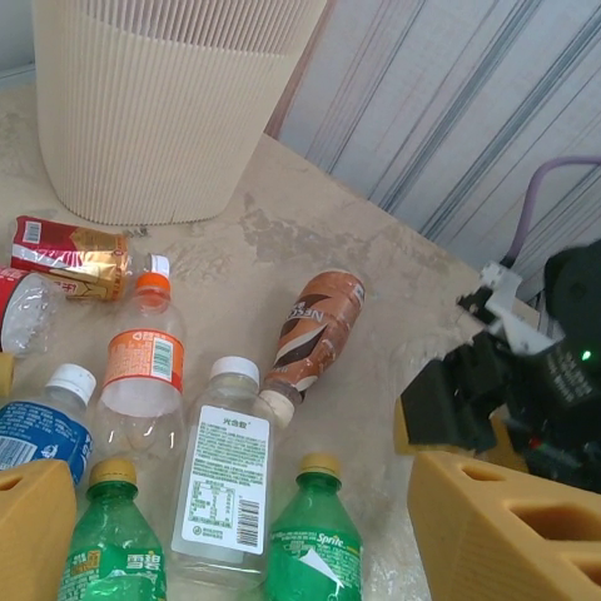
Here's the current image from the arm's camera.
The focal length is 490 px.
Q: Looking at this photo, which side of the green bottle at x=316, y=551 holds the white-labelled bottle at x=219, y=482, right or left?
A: Left.
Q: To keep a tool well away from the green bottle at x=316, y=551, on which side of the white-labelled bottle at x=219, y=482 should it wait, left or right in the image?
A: Left.
